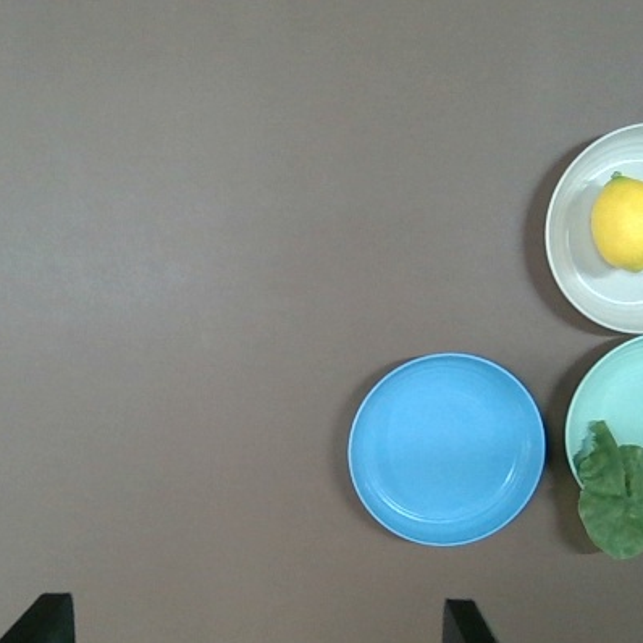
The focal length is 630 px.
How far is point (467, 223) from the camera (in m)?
0.620
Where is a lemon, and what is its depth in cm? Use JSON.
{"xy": [629, 209], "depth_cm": 55.6}
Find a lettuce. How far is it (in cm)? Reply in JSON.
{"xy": [626, 506], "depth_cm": 62.5}
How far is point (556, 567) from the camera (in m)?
0.667
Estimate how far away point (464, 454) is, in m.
0.645
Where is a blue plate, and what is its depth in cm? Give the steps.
Location: (446, 446)
Edge pixels: (349, 449), (543, 449)
Size in the image = 543 - 349 = 194 px
True size ~ 19.5 cm
Distance from the camera = focal length * true size / size in the image = 630 * 19.5 / 194 = 63.3 cm
